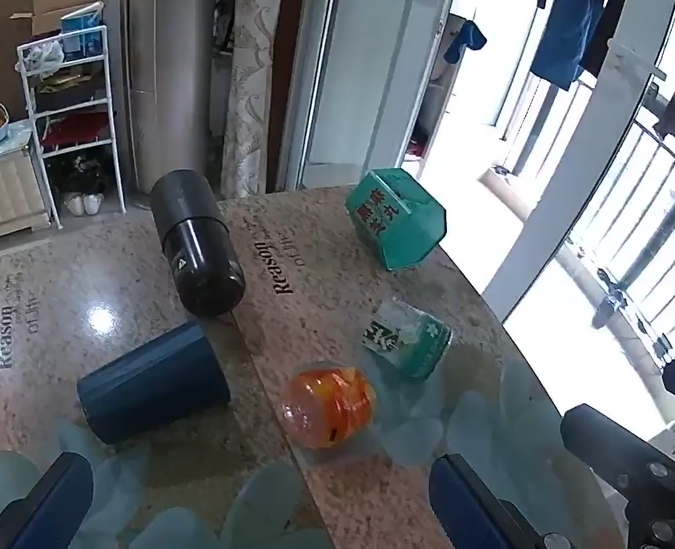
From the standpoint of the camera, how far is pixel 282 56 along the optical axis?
1.38 metres

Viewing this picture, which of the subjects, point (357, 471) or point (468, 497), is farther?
point (357, 471)

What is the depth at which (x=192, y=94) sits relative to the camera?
1.40 metres

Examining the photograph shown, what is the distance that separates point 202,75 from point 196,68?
0.156 feet

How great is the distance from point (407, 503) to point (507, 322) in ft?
2.25

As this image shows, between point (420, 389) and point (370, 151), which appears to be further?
point (370, 151)

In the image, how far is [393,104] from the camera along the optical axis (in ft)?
3.46

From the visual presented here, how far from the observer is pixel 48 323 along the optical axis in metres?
0.34

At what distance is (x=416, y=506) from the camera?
30.9 centimetres

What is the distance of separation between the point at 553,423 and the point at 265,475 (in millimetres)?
341

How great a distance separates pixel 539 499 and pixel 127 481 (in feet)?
1.32

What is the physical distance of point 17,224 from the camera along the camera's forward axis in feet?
4.22

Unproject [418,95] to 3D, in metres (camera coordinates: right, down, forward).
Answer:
(0.228, -0.476, 0.985)

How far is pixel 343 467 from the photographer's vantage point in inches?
12.58

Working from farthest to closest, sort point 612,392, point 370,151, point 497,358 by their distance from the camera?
point 612,392
point 370,151
point 497,358

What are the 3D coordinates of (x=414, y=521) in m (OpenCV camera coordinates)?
(0.075, 0.208, 0.299)

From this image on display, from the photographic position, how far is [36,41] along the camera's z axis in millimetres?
923
